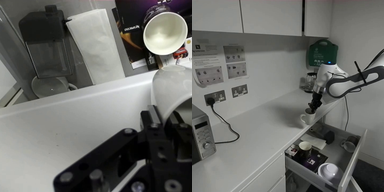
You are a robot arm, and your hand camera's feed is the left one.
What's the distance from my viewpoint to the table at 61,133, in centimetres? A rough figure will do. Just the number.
42
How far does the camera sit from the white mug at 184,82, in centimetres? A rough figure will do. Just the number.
15
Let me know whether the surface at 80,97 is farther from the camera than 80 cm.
nope
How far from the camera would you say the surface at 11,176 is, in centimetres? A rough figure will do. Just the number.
55
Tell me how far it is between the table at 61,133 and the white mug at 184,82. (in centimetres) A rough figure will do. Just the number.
32
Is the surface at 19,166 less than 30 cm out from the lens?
nope
